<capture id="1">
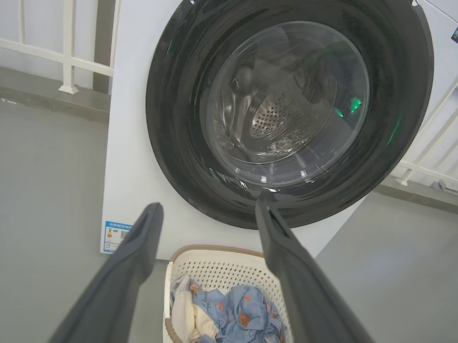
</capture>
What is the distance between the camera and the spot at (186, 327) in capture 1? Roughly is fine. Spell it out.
Forty-six centimetres.
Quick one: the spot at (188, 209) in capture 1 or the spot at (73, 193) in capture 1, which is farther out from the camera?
The spot at (73, 193) in capture 1.
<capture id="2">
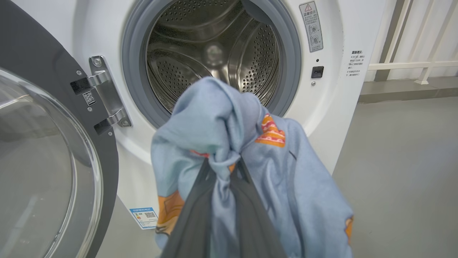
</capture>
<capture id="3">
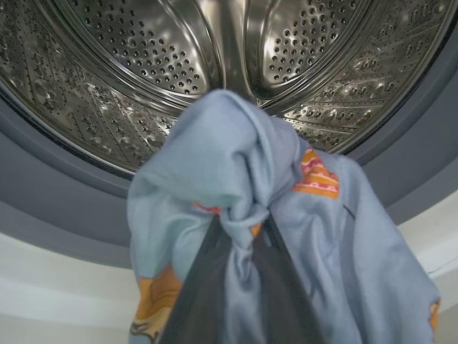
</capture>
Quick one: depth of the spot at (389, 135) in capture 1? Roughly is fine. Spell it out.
Forty-four centimetres.
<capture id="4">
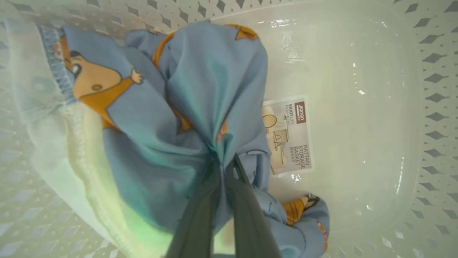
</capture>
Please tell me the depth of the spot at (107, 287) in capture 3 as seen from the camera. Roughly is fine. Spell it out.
Twenty-two centimetres.
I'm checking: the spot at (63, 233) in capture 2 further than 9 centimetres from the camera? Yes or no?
Yes.
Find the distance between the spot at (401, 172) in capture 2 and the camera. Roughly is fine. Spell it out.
Sixty-eight centimetres.
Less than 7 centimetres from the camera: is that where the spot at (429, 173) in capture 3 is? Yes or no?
No.
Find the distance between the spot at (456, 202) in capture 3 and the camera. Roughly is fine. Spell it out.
Eighteen centimetres.
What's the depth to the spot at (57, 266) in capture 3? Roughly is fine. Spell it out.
Twenty centimetres.
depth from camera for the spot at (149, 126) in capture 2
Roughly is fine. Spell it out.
Thirty-seven centimetres.
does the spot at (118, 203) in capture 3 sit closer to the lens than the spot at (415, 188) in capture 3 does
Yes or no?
No.
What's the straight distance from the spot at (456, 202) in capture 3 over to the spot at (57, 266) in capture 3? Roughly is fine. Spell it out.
Twenty-eight centimetres.
